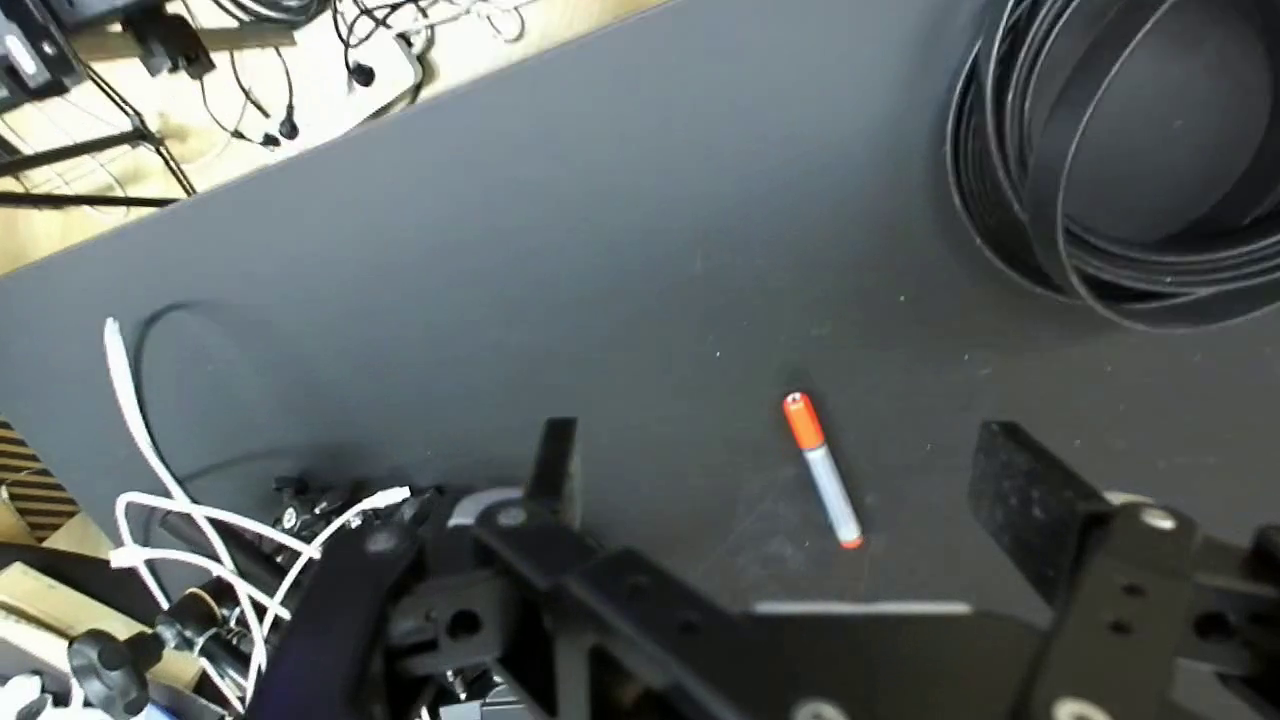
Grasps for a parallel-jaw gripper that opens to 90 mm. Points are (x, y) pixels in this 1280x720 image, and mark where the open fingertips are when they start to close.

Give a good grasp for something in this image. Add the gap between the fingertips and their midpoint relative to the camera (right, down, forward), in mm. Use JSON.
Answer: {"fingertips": [[800, 475], [850, 461]], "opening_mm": 36, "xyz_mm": [128, 74, 521]}

